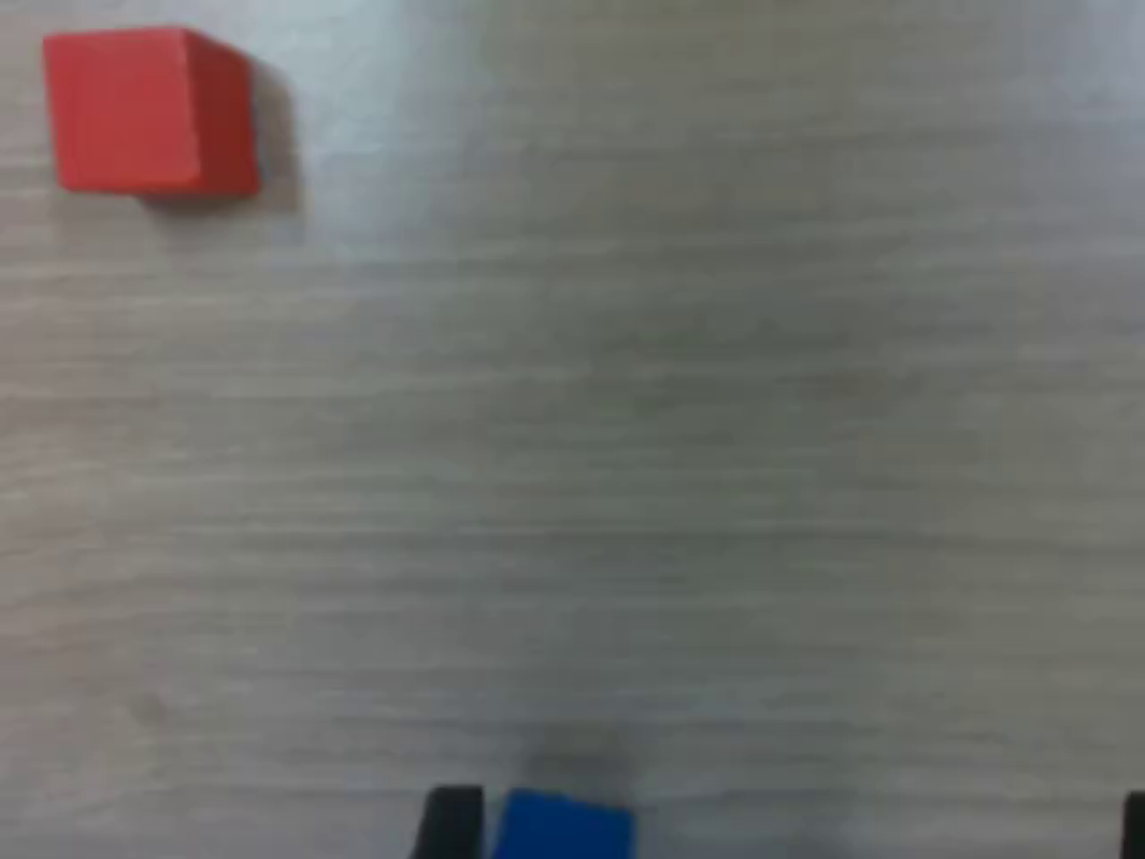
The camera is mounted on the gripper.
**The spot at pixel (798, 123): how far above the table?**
0.0in

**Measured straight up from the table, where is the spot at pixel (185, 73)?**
1.0in

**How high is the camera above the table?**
8.0in

